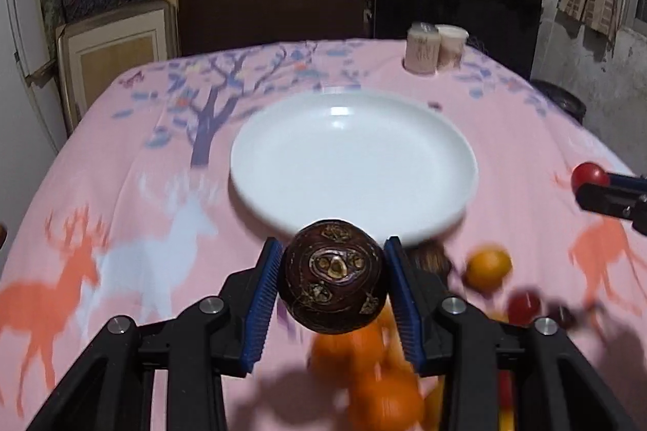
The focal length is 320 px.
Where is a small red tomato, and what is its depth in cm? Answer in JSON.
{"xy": [522, 304], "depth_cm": 19.6}
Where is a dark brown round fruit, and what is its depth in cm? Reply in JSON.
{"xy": [334, 274], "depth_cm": 10.0}
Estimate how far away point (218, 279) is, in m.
0.236
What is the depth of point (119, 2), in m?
1.090
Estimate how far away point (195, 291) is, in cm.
22.3
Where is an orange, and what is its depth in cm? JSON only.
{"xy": [488, 266], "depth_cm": 22.1}
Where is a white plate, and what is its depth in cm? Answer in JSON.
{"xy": [377, 162], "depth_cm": 35.3}
